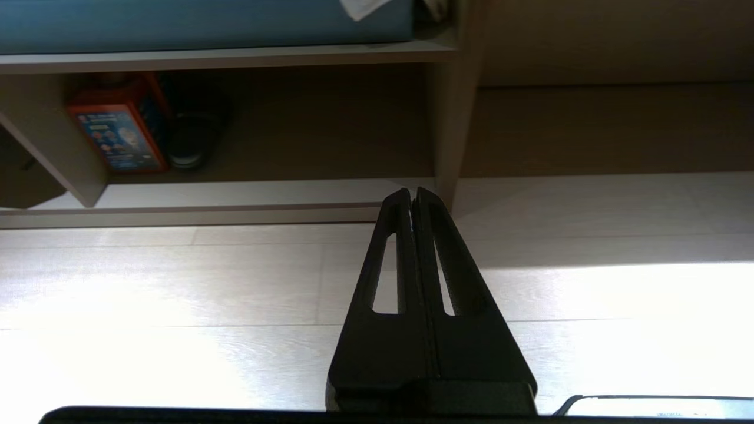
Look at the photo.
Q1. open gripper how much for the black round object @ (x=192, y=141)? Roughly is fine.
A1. 9cm

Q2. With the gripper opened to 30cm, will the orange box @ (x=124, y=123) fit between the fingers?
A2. yes

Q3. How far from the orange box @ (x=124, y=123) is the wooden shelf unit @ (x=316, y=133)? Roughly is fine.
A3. 42cm

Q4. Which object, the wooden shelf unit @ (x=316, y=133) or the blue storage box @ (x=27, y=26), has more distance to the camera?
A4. the wooden shelf unit

